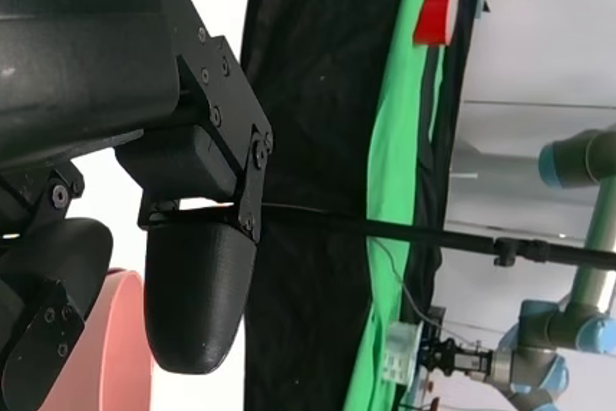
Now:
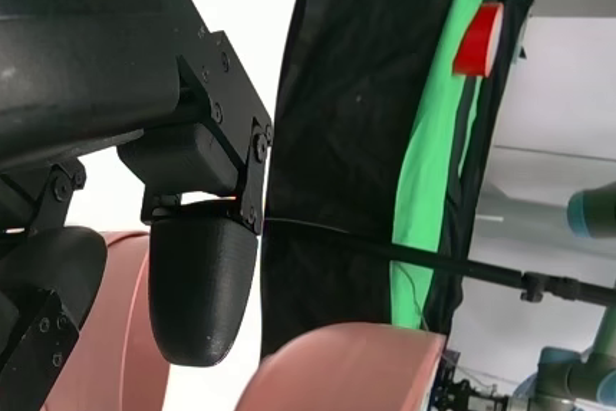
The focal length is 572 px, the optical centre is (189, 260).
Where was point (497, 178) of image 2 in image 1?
[469, 135]
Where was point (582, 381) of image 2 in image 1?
[561, 331]
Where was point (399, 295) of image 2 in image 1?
[378, 268]
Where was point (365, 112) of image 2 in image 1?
[330, 91]
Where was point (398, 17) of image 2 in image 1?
out of view
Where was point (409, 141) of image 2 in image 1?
[376, 117]
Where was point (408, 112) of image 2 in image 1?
[372, 89]
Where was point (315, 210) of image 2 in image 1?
[289, 191]
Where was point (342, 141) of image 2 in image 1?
[310, 121]
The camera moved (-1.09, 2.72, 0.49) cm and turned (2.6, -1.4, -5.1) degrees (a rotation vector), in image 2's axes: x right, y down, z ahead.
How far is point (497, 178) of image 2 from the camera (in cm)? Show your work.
In image 1: (469, 135)
Lens distortion: small
Corrected for the turn = (469, 135) rotated by (-2.6, 1.4, 5.1) degrees = (493, 187)
Disparity in y = 187 - 178 = 9 px, too small to triangulate
Estimated depth: about 218.9 cm
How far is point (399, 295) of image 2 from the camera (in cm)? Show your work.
In image 1: (378, 268)
Lens distortion: small
Corrected for the turn = (378, 268) rotated by (-2.6, 1.4, 5.1) degrees = (391, 312)
Disparity in y = 312 - 295 = 17 px
Pixels from centre = 312 - 260 = 52 px
Depth = (focal length * move down - pixels from centre * move ahead) / disparity = (572 * 2.72 - 52 * 0.49) / 17 = (1555.84 - 25.48) / 17 = 1530.36 / 17 = 90.0 cm
